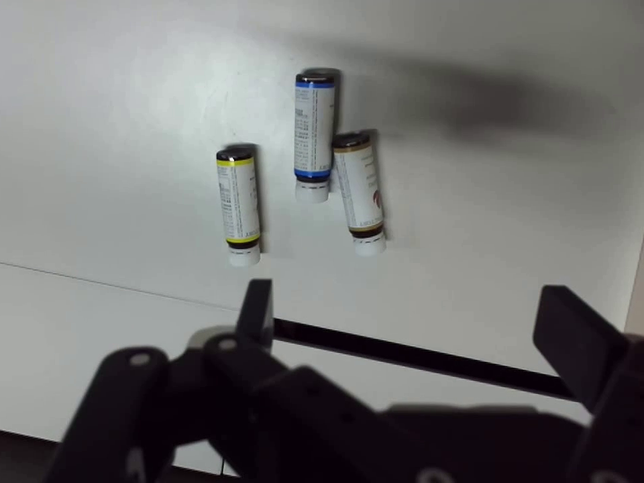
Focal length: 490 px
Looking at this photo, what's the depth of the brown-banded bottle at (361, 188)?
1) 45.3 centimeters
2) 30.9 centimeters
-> 2
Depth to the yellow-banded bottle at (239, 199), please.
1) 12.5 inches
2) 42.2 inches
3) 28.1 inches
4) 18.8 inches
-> 1
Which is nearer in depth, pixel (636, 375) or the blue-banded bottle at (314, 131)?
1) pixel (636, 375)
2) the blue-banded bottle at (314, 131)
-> 1
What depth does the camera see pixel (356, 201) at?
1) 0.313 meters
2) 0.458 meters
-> 1
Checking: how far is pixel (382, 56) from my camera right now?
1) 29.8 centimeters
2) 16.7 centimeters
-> 1
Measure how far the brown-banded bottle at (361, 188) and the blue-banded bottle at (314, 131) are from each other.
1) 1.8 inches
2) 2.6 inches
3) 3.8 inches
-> 1
